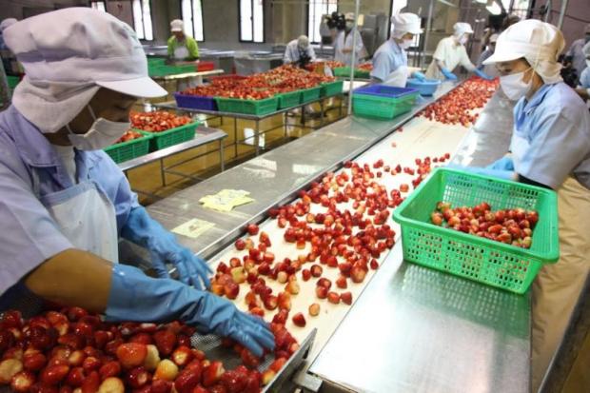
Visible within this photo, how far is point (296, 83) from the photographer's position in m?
5.86

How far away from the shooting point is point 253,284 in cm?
160

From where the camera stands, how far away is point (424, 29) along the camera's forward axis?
859 centimetres

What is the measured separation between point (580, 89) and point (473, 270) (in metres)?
4.98

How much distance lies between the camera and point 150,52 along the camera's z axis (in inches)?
490

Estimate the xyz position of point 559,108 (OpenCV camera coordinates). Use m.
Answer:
(1.43, -0.47, 2.10)

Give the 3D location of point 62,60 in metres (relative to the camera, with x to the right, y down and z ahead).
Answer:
(-0.68, -0.40, 1.14)

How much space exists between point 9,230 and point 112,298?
322 millimetres

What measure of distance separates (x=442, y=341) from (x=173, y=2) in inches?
686

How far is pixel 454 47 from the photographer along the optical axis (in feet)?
27.4

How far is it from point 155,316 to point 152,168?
5033 millimetres

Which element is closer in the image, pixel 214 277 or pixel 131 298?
pixel 131 298

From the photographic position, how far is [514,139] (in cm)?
257

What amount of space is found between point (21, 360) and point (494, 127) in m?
4.87

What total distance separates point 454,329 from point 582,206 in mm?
1603

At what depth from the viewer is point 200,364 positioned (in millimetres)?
1089

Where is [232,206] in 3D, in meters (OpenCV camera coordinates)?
(-0.36, 0.05, 2.24)

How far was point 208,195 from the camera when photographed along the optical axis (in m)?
2.38

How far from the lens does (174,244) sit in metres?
1.63

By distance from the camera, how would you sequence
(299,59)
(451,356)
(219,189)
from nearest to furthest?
(451,356) → (219,189) → (299,59)

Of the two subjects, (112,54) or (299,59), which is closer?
(112,54)

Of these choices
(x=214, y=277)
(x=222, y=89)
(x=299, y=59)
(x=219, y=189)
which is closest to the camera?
(x=214, y=277)

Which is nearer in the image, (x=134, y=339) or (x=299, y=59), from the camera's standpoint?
(x=134, y=339)
